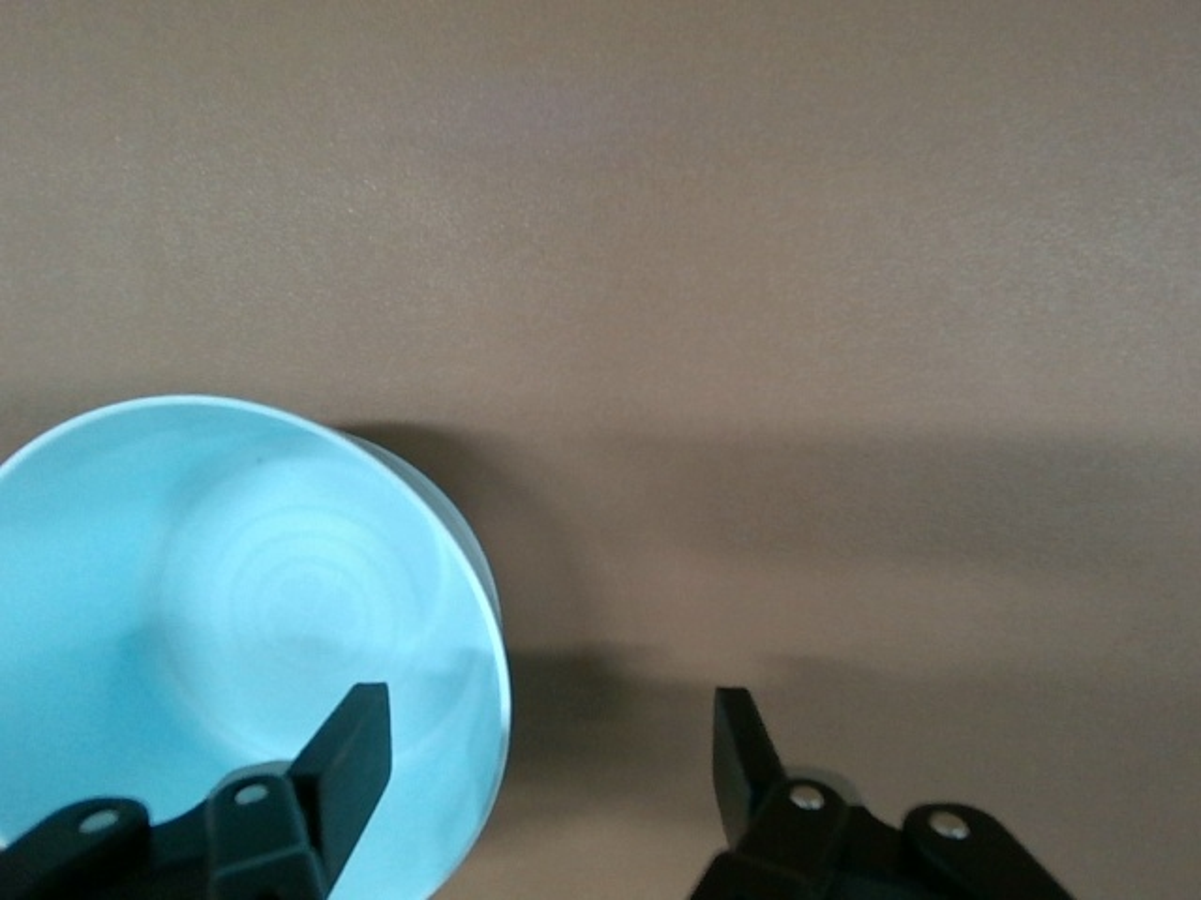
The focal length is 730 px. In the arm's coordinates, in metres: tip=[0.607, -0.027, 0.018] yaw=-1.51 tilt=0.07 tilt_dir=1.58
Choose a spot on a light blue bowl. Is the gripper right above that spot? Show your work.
Light blue bowl: at (218, 561)
Where the gripper would land: (567, 678)
Gap right in the picture ~ -0.087 m
Gap up in the picture ~ 0.032 m
Picture right, in the arm's axes = (cos(yaw), sin(yaw)) = (cos(-1.51), sin(-1.51)) = (0.061, -0.998)
Picture up, in the arm's axes = (-sin(yaw), cos(yaw)) = (0.998, 0.061)
Move = gap right * picture right + gap up * picture up = -0.087 * (0.061, -0.998) + 0.032 * (0.998, 0.061) = (0.027, 0.089) m
New position = tip + move = (0.607, -0.027) + (0.027, 0.089) = (0.634, 0.062) m
Distance to move = sqrt(0.027**2 + 0.089**2) = 0.093 m
Lined up (within 0.02 m)? 0.093 >= 0.02, so no
